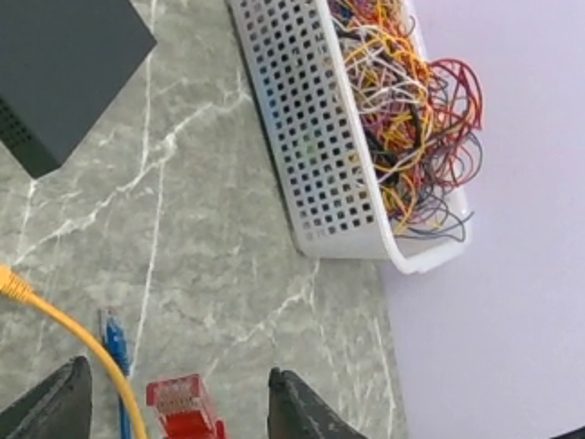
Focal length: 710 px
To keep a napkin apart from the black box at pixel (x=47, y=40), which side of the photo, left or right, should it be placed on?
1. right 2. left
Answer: 1
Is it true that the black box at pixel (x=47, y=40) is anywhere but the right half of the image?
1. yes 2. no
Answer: 1
